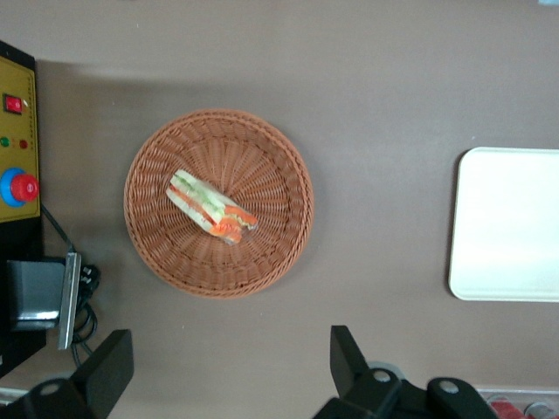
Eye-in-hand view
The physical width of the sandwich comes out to 2.1 in.
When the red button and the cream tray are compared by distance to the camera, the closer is the red button.
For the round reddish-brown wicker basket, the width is 11.5 in.
